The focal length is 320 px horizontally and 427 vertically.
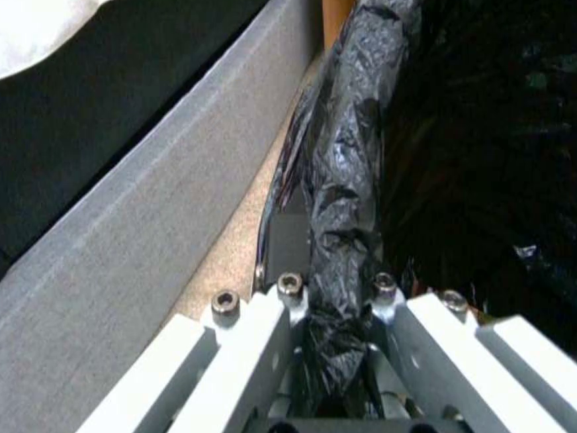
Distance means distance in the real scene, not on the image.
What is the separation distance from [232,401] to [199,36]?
0.539 m

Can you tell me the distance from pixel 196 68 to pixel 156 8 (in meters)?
0.104

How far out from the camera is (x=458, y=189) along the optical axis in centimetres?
21.8

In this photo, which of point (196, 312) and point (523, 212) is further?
point (196, 312)

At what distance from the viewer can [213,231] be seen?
562mm

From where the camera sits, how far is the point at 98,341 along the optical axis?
1.300 feet

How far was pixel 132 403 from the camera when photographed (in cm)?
6.4

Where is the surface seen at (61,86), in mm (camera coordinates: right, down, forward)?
(-242, -104, 340)

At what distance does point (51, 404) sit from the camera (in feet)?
1.179

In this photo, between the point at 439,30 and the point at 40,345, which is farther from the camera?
the point at 40,345

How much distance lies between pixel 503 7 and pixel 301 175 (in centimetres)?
12.3

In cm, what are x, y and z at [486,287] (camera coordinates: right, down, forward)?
(14.1, 3.8, 23.0)

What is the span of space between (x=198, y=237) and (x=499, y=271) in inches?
16.64

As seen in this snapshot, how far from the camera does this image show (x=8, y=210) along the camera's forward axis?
31.9cm

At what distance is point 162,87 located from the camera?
0.471m

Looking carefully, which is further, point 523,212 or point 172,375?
point 523,212

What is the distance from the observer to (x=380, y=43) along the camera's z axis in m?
0.115

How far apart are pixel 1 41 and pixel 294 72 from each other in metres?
0.629

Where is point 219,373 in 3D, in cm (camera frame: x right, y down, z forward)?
(-1.5, 2.5, 7.0)

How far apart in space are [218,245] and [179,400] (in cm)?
51.3

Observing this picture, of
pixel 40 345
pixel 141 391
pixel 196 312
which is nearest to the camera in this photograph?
pixel 141 391

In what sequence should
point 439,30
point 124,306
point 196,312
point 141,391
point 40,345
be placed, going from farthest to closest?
point 196,312 > point 124,306 > point 40,345 > point 439,30 > point 141,391

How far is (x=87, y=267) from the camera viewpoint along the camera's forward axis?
14.59 inches
